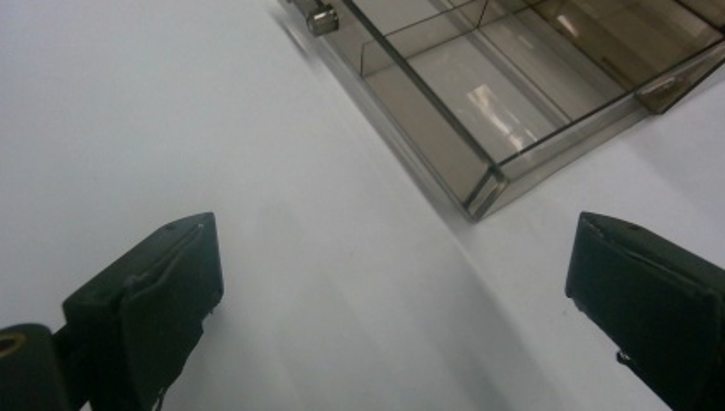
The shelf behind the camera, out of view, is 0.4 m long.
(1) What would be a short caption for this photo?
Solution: Clear smoky container on white surface
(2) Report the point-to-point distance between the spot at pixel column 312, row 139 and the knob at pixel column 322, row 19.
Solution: 5.1 cm
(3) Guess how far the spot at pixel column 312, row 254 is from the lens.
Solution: 12.6 cm
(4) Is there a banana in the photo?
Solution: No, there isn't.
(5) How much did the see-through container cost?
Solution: The photo can't show what the container cost.
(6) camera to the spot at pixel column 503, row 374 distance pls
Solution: 11.5 cm
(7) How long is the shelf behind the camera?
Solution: The shelf is 0.4 m long.
